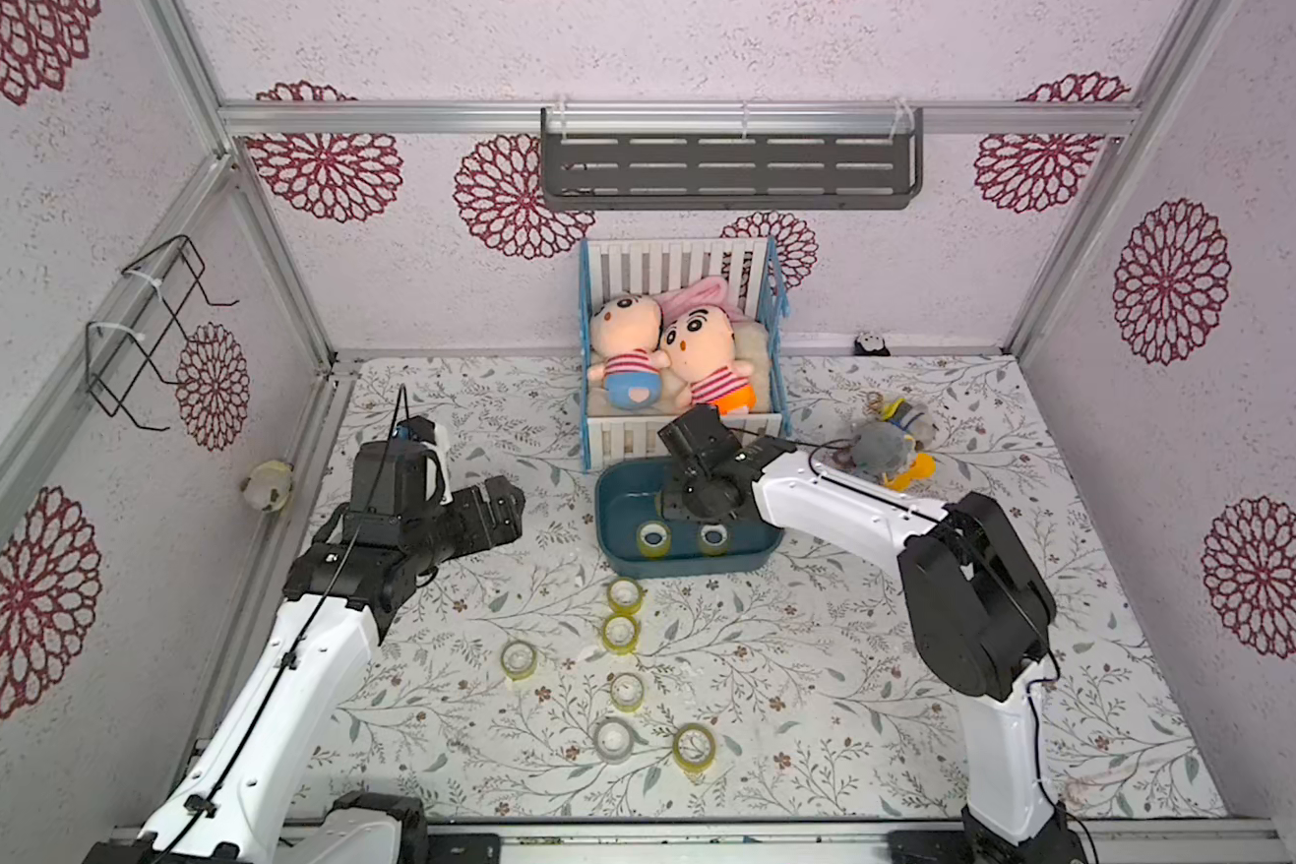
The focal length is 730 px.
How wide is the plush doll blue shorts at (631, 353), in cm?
11.0
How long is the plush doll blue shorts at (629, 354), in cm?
17.6
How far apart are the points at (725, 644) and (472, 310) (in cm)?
66.7
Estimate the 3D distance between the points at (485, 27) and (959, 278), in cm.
80.2
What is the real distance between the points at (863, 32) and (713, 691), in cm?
81.9
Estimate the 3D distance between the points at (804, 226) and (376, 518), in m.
0.79
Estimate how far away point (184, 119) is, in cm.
91.4
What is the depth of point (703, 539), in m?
1.00
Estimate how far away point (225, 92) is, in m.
0.94
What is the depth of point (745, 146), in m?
0.97
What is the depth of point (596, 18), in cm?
87.4
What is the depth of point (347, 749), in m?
0.84
